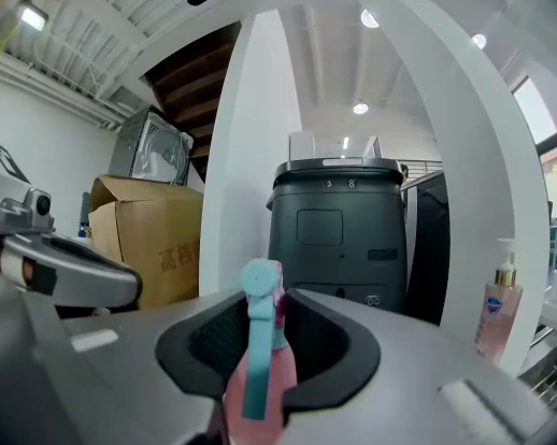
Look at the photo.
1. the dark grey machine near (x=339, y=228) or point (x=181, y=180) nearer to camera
the dark grey machine near (x=339, y=228)
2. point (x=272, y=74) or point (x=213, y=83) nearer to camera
point (x=272, y=74)
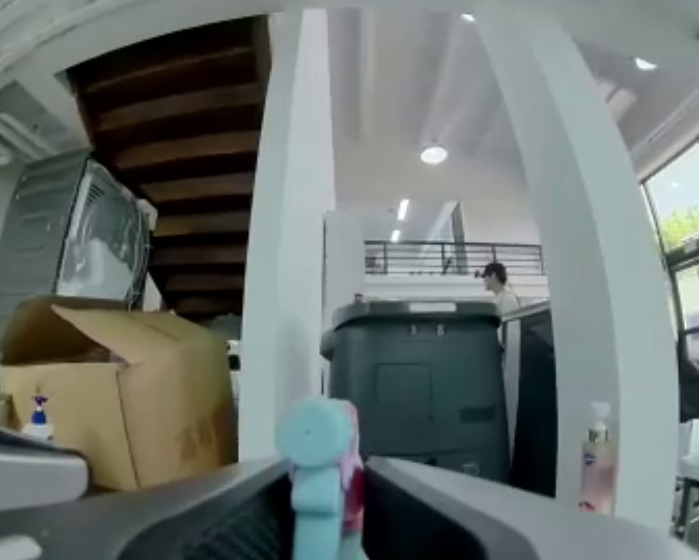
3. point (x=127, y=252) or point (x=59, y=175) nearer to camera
point (x=59, y=175)
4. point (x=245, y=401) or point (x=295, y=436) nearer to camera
point (x=295, y=436)
